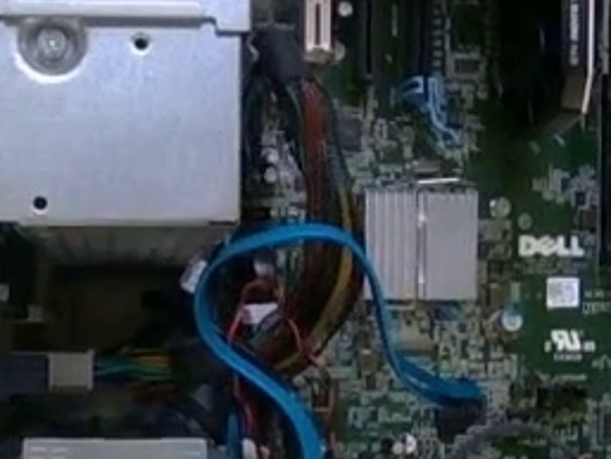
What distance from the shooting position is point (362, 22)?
1.238ft

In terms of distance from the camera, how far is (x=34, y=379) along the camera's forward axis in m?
0.230

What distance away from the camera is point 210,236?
245 millimetres

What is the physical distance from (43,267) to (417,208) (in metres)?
0.154

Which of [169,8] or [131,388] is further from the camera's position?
[131,388]

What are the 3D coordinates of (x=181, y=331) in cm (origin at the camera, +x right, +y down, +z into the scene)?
(-4.4, 3.6, 33.5)

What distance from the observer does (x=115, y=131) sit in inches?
8.45

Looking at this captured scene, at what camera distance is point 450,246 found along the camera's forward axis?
0.372 m

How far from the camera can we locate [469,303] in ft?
1.242

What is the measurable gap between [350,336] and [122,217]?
171mm

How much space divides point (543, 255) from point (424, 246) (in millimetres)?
50

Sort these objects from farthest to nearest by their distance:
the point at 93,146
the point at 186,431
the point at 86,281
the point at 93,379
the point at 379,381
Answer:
the point at 379,381
the point at 86,281
the point at 186,431
the point at 93,379
the point at 93,146

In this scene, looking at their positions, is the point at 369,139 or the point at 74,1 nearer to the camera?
the point at 74,1

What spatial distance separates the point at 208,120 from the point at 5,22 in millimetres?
50

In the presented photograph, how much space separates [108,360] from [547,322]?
18.2cm

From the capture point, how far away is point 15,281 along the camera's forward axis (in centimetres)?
24.3

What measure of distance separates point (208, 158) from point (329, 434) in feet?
0.571

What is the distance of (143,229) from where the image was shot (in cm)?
22.2

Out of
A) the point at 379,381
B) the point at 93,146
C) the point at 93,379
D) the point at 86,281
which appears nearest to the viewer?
the point at 93,146

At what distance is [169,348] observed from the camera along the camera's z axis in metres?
0.300

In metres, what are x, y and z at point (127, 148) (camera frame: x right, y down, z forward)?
(-0.040, -0.018, 0.215)

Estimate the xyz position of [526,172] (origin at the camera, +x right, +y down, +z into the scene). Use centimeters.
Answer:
(8.4, -2.1, 38.9)

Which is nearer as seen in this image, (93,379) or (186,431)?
(93,379)
